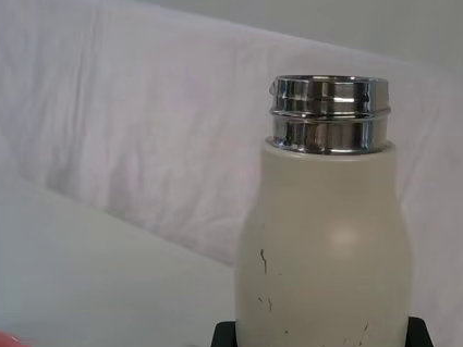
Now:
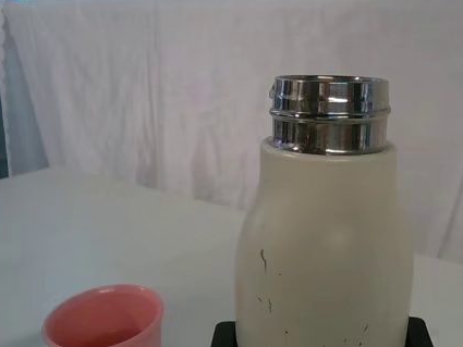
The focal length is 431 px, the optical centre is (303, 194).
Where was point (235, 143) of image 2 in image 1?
[162, 162]
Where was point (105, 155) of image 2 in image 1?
[15, 147]
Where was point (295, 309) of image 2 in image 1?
moved
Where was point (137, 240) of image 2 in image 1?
[32, 256]
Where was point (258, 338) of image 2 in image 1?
moved
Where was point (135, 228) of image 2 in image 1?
[32, 241]
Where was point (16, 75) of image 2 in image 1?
out of view
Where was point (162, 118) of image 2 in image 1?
[87, 121]
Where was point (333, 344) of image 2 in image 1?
moved
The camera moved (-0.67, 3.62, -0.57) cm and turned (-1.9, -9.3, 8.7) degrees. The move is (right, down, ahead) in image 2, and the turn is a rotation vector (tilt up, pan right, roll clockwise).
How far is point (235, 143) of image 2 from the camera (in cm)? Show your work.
In image 1: (162, 162)
Lens distortion: small
With the camera's turn undone = (162, 162) rotated by (1.9, 9.3, -8.7) degrees = (232, 165)
Parallax in y = 165 - 143 = 22 px
Pixels from centre = 165 - 194 = -29 px
Depth = (focal length * move down - pixels from centre * move ahead) / parallax = (431 * 3.62 - (-29) * (-0.57)) / 22 = (1560.22 - 16.53) / 22 = 1543.69 / 22 = 70.2 cm
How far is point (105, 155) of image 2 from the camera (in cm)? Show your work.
In image 1: (15, 147)
Lens distortion: small
With the camera's turn undone = (15, 147) rotated by (1.9, 9.3, -8.7) degrees = (102, 173)
Parallax in y = 173 - 155 = 18 px
Pixels from centre = 173 - 194 = -21 px
Depth = (focal length * move down - pixels from centre * move ahead) / parallax = (431 * 3.62 - (-21) * (-0.57)) / 18 = (1560.22 - 11.97) / 18 = 1548.25 / 18 = 86.0 cm
